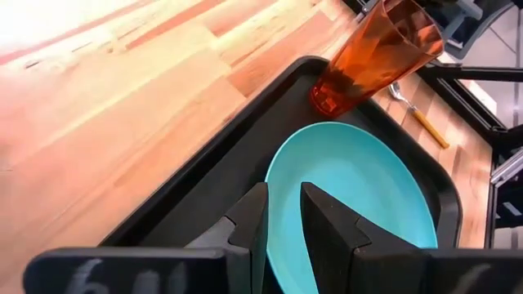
Determine where the cup lies with respect to the gripper's fingertips, reporting x, y, z in cm with camera axes x right, y down, z forward.
(12.6, -12.8, 16.2)

